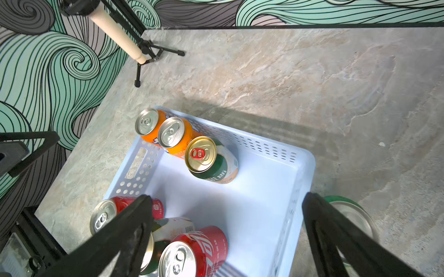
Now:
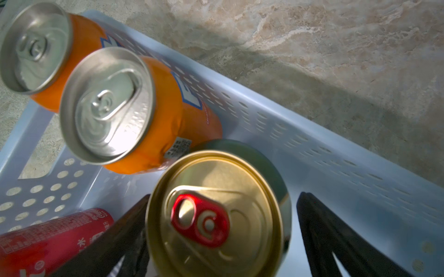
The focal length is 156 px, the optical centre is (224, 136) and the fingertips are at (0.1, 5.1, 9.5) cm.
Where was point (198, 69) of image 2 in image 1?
[197, 119]
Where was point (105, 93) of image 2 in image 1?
[170, 129]
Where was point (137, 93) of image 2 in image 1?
[179, 128]
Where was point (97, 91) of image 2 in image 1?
[168, 129]
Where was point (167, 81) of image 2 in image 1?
[187, 123]
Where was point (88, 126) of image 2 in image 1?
[166, 138]
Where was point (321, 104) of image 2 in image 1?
[256, 125]
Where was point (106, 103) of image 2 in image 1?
[171, 132]
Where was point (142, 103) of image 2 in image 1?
[181, 130]
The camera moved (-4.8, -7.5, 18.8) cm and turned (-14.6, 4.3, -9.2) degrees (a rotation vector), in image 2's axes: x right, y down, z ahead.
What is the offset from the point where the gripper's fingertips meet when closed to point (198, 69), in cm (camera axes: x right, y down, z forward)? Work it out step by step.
Same point in image 1: (197, 119)
Lens distortion: small
With the camera's turn undone = (197, 119) rotated by (14.6, -4.3, 9.2) degrees = (189, 71)
Parallax in x = 189 − 198 = -9 px, too small to triangulate
Estimated depth ≈ 11.2 cm
Right of the camera ≈ -1.9 cm
Down from the camera ≈ -4.5 cm
From the fingertips = (right, down, depth) − fingertips = (-1.9, -4.5, 11.2) − (0.1, 5.1, 9.5) = (-2.0, -9.6, 1.7) cm
Is that point where the fingertips would close? no
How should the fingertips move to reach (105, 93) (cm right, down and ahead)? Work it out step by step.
Same point in image 1: (170, 129)
Lens distortion: small
With the camera's turn undone = (170, 129) rotated by (14.6, -4.3, 9.2) degrees = (159, 77)
Parallax in x = 159 − 105 = 54 px
Pixels from centre = 159 − 224 = -65 px
Depth = (focal length × move right − pixels from centre × move ahead) / parallax = (156 × (-4.8) − (-65) × 18.8) / 54 = (-748.8 − (-1222)) / 54 = 473.2 / 54 = 8.8 cm
Right of the camera = (x − centre x) × depth / focal length = (105 − 224) × 8.8 / 156 = -6.7 cm
Down from the camera = (y − centre y) × depth / focal length = (93 − 136) × 8.8 / 156 = -2.4 cm
From the fingertips = (right, down, depth) − fingertips = (-6.7, -2.4, 8.8) − (0.1, 5.1, 9.5) = (-6.8, -7.5, -0.7) cm
Is that point where the fingertips would close? no
